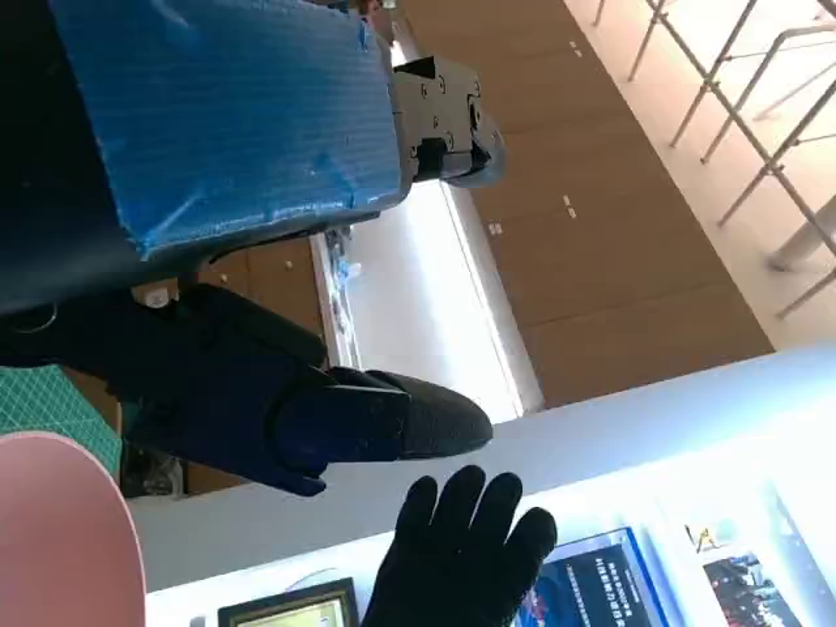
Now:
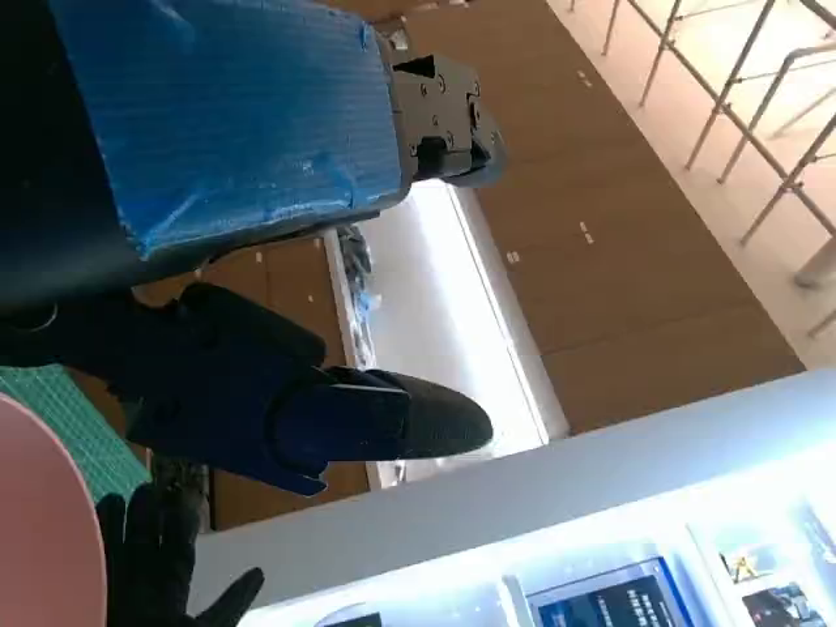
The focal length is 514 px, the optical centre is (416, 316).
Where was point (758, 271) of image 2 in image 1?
[735, 252]
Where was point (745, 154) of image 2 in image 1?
[729, 134]
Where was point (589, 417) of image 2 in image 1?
[565, 391]
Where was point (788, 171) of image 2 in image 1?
[770, 154]
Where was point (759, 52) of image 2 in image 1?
[750, 31]
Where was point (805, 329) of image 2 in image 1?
[775, 311]
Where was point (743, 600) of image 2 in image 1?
[704, 568]
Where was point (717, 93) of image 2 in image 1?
[707, 70]
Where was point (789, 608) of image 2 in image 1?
[745, 575]
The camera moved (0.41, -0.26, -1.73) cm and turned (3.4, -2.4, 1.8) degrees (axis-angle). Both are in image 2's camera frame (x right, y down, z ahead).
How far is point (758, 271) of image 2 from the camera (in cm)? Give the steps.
Same point in image 1: (735, 252)
Lens distortion: small
Corrected for the turn = (735, 252) rotated by (-3.4, 2.4, -1.8) degrees = (762, 271)
Disparity in x = 762 - 758 = 4 px, too small to triangulate
Depth ≈ 234.2 cm
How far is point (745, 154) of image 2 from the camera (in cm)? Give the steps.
Same point in image 1: (729, 134)
Lens distortion: small
Corrected for the turn = (729, 134) rotated by (-3.4, 2.4, -1.8) degrees = (747, 153)
Disparity in x = 747 - 745 = 2 px, too small to triangulate
Depth ≈ 267.4 cm
